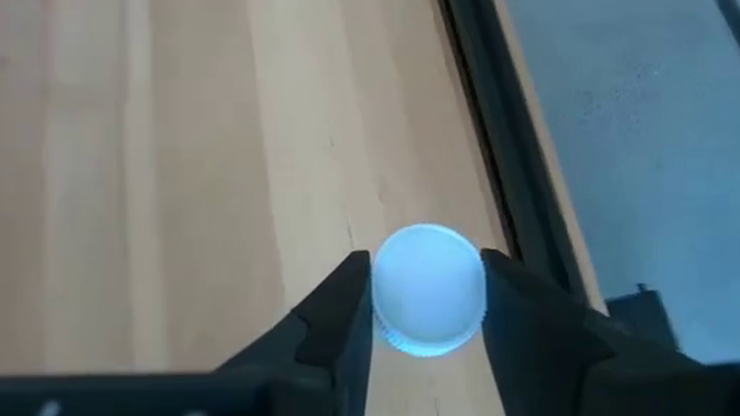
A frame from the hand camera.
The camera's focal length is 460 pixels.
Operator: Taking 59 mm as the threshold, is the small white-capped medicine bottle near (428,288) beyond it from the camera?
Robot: Yes
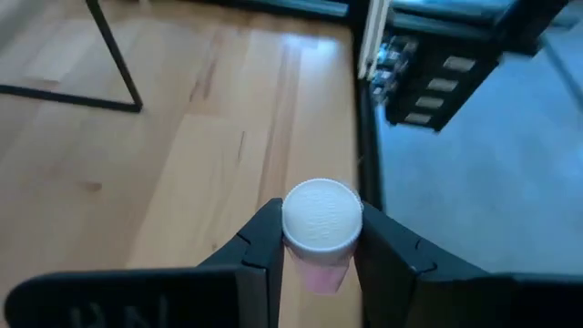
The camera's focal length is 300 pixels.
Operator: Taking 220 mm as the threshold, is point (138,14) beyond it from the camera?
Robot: Yes
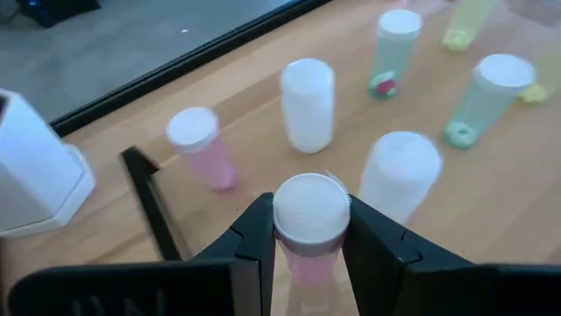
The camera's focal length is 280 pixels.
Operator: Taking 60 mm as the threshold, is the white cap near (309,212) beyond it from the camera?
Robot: Yes
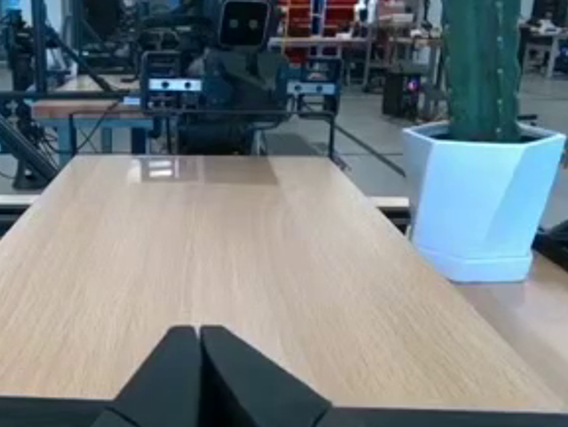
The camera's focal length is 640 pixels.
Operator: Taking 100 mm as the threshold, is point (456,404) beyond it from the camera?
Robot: Yes
